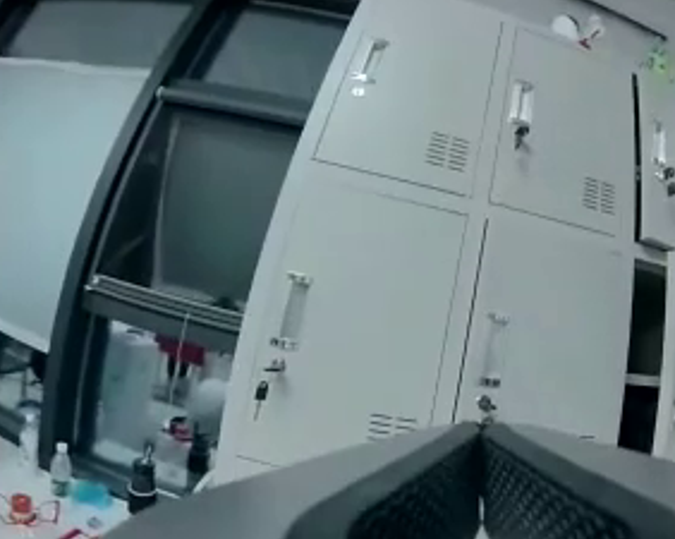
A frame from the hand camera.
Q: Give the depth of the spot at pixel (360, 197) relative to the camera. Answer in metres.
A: ~0.550 metres
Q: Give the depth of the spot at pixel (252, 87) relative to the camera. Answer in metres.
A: ~1.552 metres
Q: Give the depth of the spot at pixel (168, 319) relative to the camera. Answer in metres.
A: ~1.270 metres
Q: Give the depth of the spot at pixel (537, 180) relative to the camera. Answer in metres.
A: ~0.524 metres
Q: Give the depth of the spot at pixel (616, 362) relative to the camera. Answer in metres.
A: ~0.456 metres
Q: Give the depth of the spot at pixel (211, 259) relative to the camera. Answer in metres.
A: ~1.449 metres
